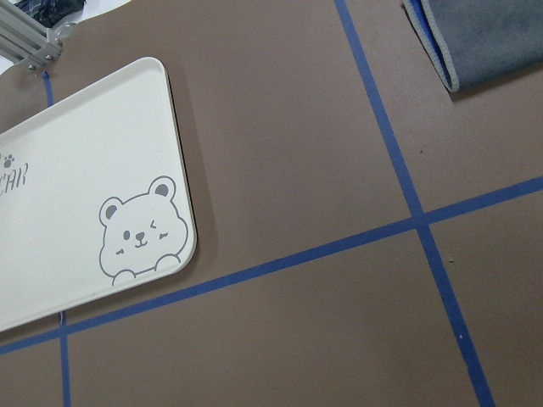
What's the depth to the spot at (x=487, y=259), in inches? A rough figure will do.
12 in

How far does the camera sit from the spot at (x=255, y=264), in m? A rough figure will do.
0.37 m

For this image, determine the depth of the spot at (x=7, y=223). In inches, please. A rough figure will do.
20 in

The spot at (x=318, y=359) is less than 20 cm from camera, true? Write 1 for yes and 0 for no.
0

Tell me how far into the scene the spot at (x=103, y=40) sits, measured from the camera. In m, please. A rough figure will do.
0.52 m

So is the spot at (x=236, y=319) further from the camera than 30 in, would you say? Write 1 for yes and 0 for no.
0

